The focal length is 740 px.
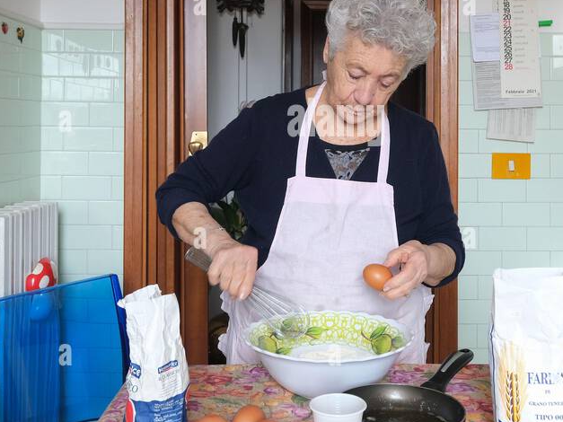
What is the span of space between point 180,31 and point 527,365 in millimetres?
2268

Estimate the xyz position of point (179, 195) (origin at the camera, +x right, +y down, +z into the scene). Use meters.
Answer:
(-0.25, -0.04, 1.85)

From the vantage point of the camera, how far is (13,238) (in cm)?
230

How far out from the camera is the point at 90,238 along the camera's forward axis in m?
2.89

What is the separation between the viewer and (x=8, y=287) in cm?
230

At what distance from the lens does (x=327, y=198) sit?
6.37 ft

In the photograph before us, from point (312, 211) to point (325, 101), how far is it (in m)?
0.30

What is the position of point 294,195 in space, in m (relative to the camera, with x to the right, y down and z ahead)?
(0.03, -0.04, 1.96)

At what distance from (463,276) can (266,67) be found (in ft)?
7.13

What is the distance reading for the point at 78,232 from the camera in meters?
2.89

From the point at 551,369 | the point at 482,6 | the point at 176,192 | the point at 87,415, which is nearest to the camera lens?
the point at 551,369

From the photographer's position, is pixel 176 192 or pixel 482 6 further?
pixel 482 6

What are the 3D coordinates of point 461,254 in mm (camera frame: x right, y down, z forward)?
(457, 109, 1861)

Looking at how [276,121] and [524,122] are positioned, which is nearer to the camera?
[276,121]

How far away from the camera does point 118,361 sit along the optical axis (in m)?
2.24

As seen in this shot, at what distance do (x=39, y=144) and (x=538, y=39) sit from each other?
1.93 m

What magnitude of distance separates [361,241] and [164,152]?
1.25 metres

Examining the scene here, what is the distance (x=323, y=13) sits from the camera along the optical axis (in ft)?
16.1

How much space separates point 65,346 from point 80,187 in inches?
32.8

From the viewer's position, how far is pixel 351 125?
199 centimetres

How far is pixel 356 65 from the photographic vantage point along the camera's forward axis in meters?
1.80

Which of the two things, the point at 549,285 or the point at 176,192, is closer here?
the point at 549,285

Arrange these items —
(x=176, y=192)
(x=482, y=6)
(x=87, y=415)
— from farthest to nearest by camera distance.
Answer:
(x=482, y=6) → (x=87, y=415) → (x=176, y=192)
